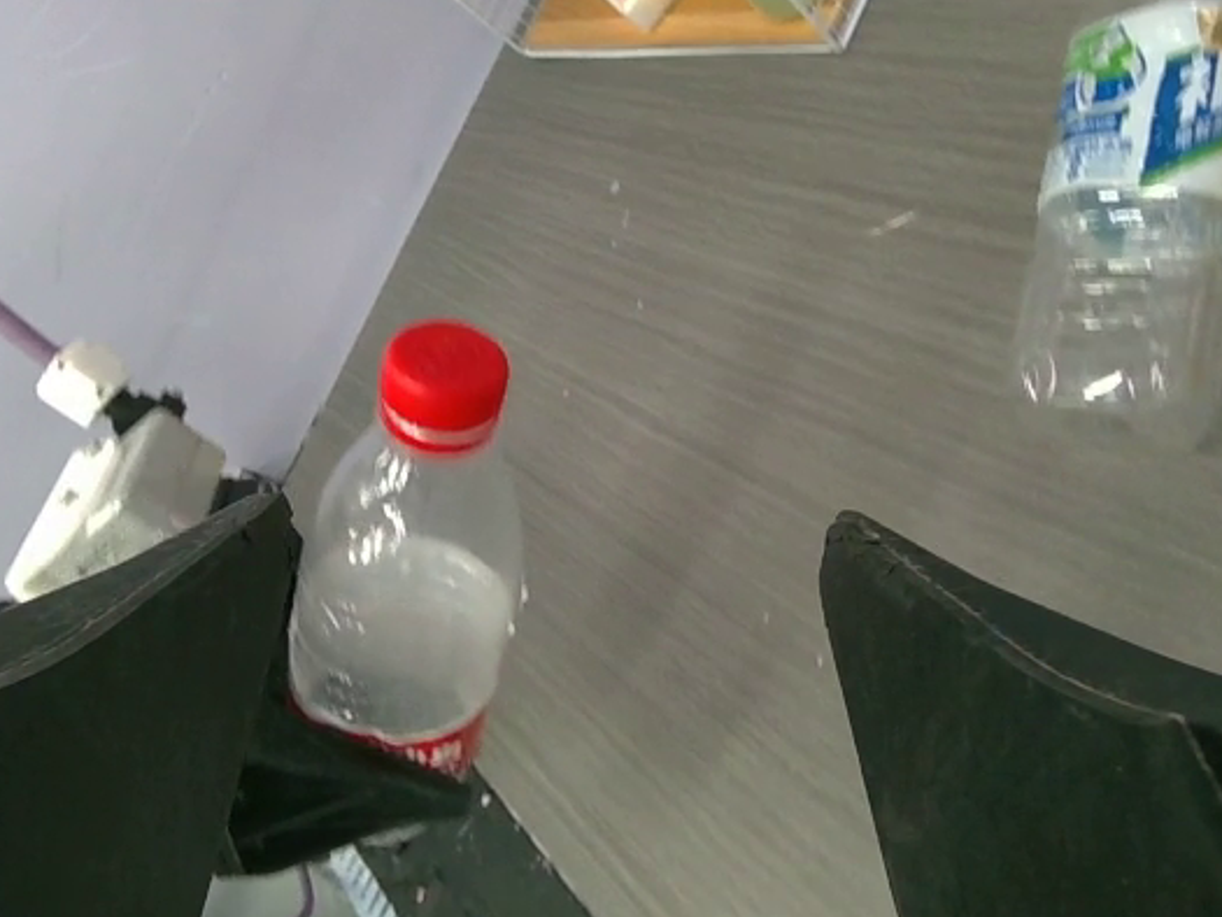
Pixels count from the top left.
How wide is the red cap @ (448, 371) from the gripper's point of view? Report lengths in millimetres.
29 mm

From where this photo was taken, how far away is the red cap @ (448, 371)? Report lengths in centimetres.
21.9 cm

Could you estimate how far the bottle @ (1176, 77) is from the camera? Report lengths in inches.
12.2 in

